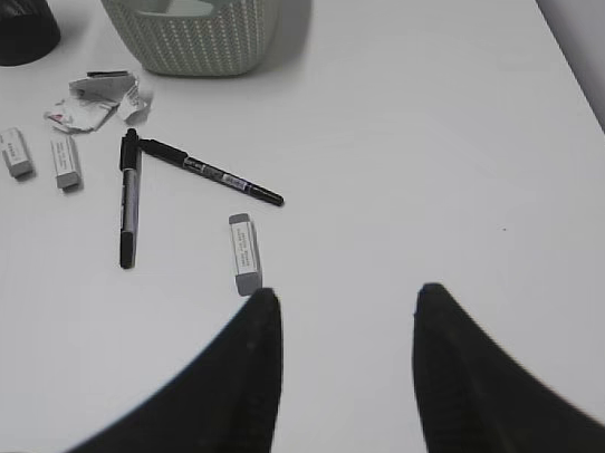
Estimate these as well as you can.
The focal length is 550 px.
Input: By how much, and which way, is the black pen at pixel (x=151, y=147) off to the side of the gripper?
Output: That's 16.2 centimetres to the left.
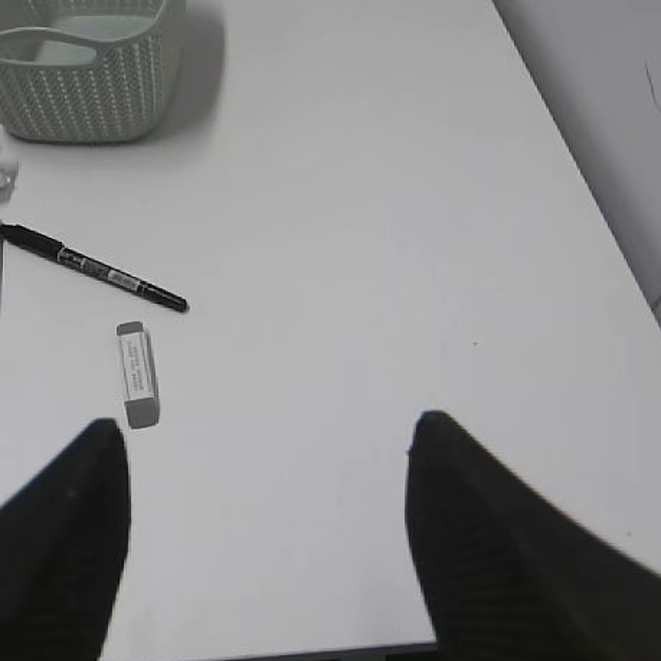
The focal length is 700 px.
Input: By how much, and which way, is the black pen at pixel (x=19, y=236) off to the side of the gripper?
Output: That's 15.8 centimetres to the left.
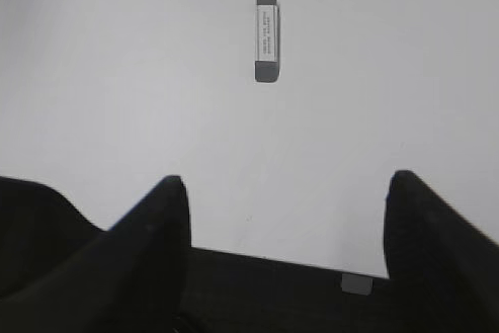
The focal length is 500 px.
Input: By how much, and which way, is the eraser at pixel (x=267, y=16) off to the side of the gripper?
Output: That's 1.2 centimetres to the left.
